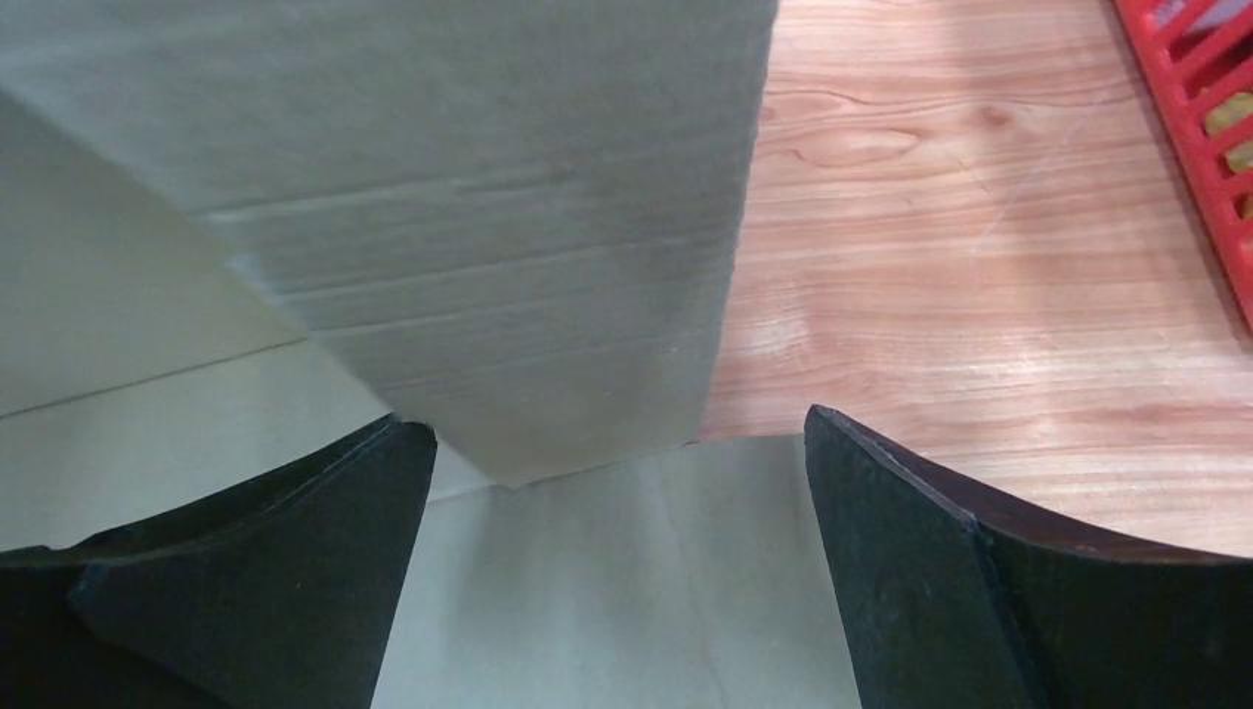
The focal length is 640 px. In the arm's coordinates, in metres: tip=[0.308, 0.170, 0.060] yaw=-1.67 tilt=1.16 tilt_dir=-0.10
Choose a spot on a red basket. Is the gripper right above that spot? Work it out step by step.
Red basket: pixel (1190, 36)
Where the gripper would land: (594, 427)
Error right in the picture ≈ 0.190 m
Error up in the picture ≈ 0.128 m
Picture right, in the arm's axes = (cos(yaw), sin(yaw)) = (cos(-1.67), sin(-1.67)) = (-0.099, -0.995)
Picture up, in the arm's axes = (-sin(yaw), cos(yaw)) = (0.995, -0.099)
Move = error right * picture right + error up * picture up = 0.190 * (-0.099, -0.995) + 0.128 * (0.995, -0.099) = (0.109, -0.202) m
Target = tip + move = (0.308, 0.170) + (0.109, -0.202) = (0.417, -0.032) m
Length of the move = sqrt(0.109^2 + (-0.202)^2) = 0.230 m
Lined up (within 0.02 m)? 0.230 >= 0.02, so no
